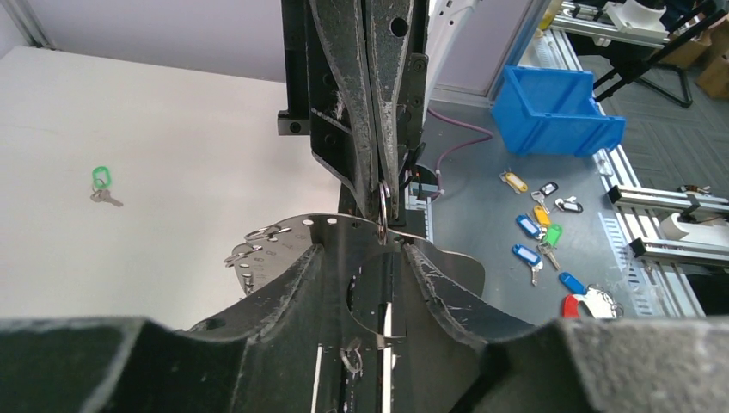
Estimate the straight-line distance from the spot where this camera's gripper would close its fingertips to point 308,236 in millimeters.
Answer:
26

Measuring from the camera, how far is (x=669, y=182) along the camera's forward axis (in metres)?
2.041

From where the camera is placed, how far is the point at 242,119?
72.8 cm

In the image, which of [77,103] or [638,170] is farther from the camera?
[638,170]

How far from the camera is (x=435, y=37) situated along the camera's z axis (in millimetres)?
477

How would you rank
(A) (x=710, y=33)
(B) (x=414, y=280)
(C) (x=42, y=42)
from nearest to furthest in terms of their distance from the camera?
(B) (x=414, y=280), (C) (x=42, y=42), (A) (x=710, y=33)

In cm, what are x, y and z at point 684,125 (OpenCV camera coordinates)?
(207.4, -53.9, 238.4)

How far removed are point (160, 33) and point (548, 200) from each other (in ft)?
2.864

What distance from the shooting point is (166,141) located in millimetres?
670

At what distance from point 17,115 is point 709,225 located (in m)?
1.319

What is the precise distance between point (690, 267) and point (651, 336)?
86.0 cm

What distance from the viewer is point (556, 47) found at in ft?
3.448

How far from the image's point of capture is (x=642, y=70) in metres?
1.507

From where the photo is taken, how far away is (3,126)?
2.095 ft

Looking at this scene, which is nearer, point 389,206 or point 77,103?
point 389,206

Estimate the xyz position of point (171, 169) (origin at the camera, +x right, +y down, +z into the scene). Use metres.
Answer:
(-0.338, -0.067, 0.637)

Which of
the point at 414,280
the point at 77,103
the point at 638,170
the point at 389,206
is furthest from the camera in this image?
the point at 638,170

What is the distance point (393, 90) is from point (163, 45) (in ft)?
2.835

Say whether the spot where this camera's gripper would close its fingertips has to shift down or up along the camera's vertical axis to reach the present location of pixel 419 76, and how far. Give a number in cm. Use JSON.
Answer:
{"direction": "up", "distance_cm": 8.4}

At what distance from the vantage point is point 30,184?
1.910 ft

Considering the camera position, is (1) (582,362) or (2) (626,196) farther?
(2) (626,196)

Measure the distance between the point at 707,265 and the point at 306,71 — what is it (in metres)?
0.830

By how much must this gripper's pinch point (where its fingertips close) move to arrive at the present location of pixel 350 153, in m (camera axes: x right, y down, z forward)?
(-0.006, -0.042, 0.017)

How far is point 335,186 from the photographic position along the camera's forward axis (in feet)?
2.179

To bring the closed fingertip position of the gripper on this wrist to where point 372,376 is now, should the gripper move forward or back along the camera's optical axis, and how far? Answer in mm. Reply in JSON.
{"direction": "forward", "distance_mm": 336}

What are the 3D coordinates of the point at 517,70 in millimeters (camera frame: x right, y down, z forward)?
(313, -283, 759)

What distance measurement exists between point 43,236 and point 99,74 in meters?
0.383
